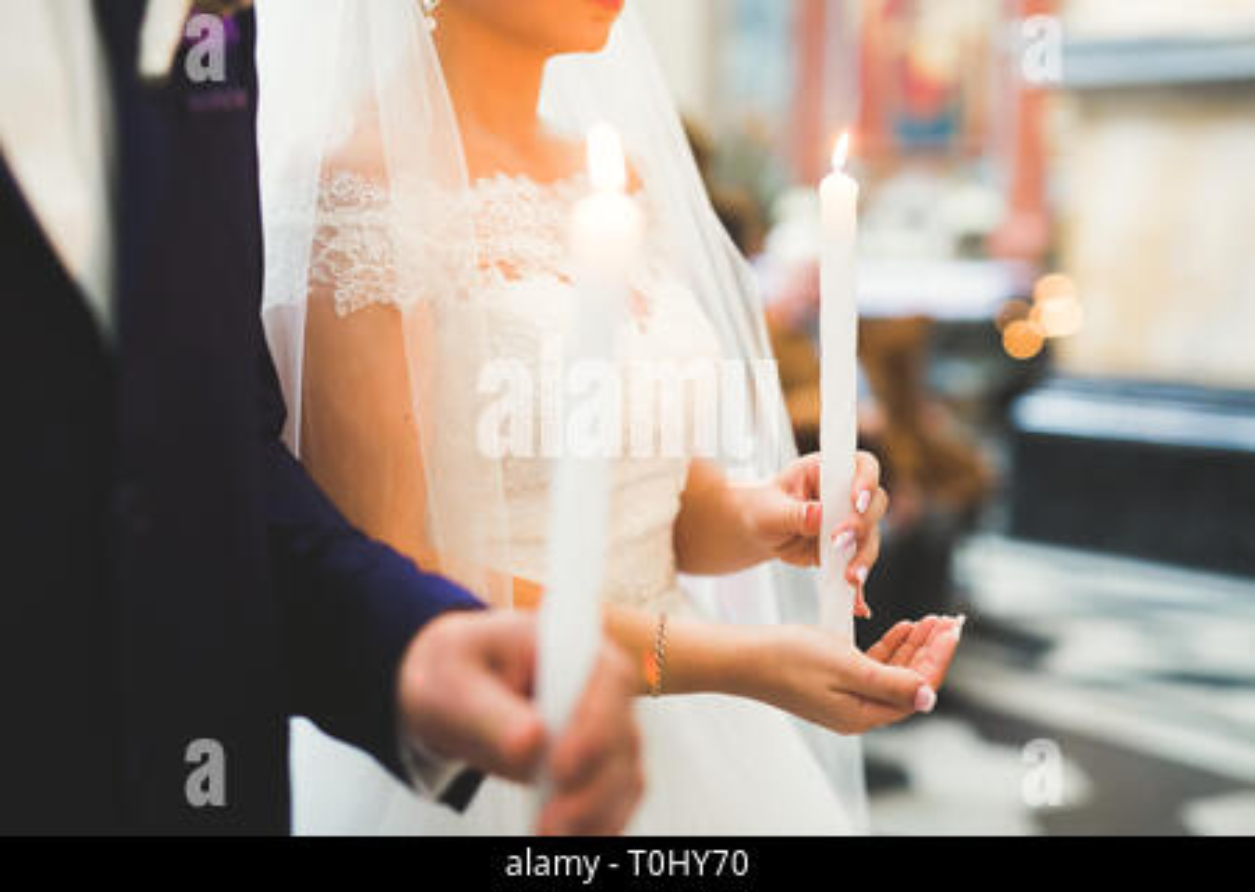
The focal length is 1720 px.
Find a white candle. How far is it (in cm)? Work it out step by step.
Pixel: (584, 466)
Opposite edges: (556, 728), (612, 132)
Size in the image = √((612 - 556)² + (728 - 132)²) = 599 px
Actual size ≈ 28.8 cm
Distance from the camera = focal length × actual size / size in the image = 1720 × 28.8 / 599 = 82.7 cm
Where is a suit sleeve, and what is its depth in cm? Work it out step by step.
Pixel: (341, 600)
Opposite edges: (263, 366), (402, 779)
Size in the image = √((402 - 263)² + (779 - 366)²) = 436 px
Actual size ≈ 25.8 cm
Distance from the camera = focal length × actual size / size in the image = 1720 × 25.8 / 436 = 101.8 cm
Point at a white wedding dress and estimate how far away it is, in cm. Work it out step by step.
Pixel: (679, 731)
Opposite edges: (472, 190), (645, 832)
Size in the image = √((645 - 472)² + (832 - 190)²) = 665 px
Actual size ≈ 54.9 cm
Distance from the camera = focal length × actual size / size in the image = 1720 × 54.9 / 665 = 142.0 cm
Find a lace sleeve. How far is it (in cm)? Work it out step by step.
Pixel: (355, 243)
Opposite edges: (347, 174), (361, 308)
Size in the image = √((361 - 347)² + (308 - 174)²) = 135 px
Actual size ≈ 9.5 cm
Distance from the camera = focal length × actual size / size in the image = 1720 × 9.5 / 135 = 121.0 cm
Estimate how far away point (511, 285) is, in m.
1.340
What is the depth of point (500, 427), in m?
1.293
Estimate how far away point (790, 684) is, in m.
1.108
